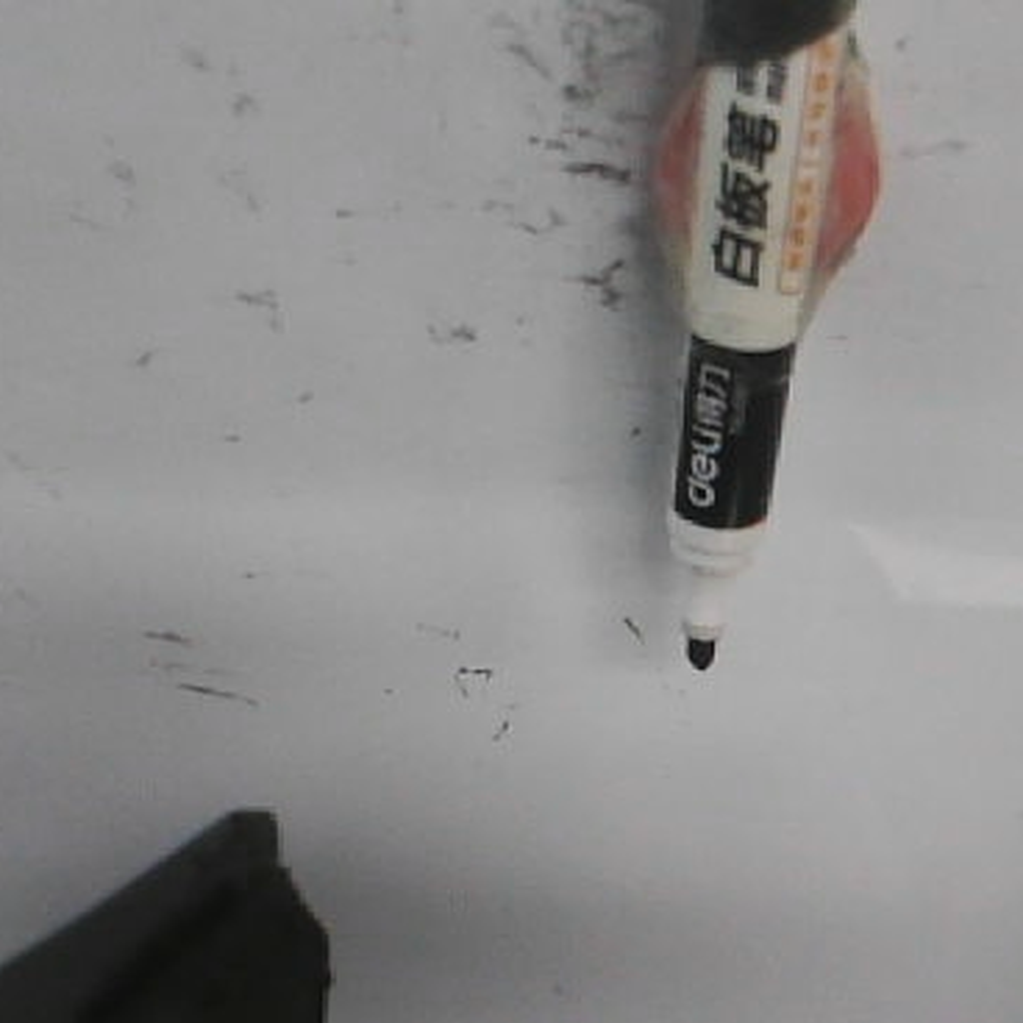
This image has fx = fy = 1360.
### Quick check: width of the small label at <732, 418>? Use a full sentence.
The physical width of the small label at <732, 418> comes out to 1.3 cm.

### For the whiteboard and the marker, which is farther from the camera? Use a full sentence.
As for the whiteboard and the marker, the farther away is the whiteboard.

